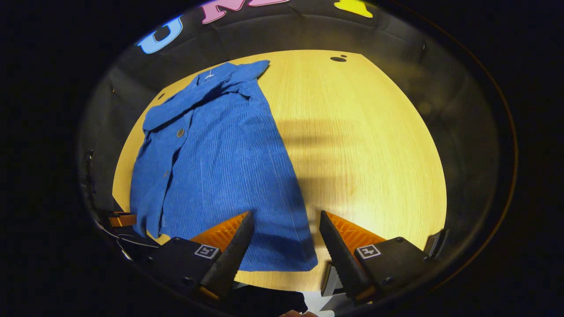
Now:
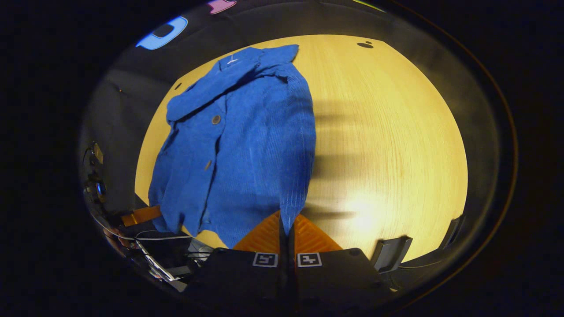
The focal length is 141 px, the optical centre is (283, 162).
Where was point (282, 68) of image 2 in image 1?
[245, 85]
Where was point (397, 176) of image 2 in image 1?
[347, 193]
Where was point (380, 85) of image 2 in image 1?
[341, 98]
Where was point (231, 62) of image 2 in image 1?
[209, 77]
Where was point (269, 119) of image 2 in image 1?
[222, 133]
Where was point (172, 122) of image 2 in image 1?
[147, 132]
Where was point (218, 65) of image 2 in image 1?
[197, 79]
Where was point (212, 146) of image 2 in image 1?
[171, 157]
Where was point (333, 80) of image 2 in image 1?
[291, 96]
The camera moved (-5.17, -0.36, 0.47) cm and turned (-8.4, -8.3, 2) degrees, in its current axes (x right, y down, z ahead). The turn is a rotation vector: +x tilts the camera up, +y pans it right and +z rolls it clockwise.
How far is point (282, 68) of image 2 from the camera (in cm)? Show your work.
In image 1: (245, 85)
Lens distortion: too large to triangulate
Depth by eye ≈ 24.2 cm
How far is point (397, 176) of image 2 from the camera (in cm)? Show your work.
In image 1: (347, 193)
Lens distortion: too large to triangulate
Depth by eye ≈ 14.2 cm
